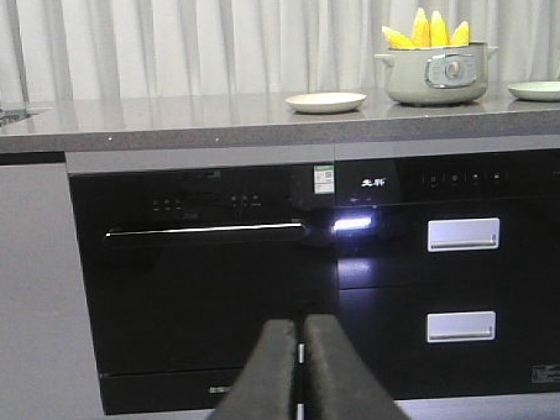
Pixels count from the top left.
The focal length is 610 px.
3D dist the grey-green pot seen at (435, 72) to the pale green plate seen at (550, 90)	28 cm
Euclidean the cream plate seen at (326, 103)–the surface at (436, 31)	38 cm
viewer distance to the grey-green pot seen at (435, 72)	138 cm
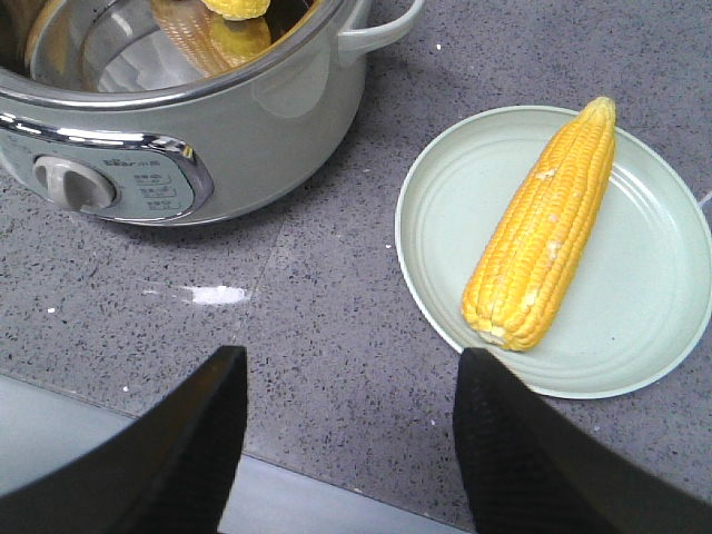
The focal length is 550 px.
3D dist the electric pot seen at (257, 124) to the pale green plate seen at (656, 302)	26 cm
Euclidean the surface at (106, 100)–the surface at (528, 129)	28 cm
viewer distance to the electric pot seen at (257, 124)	28 cm
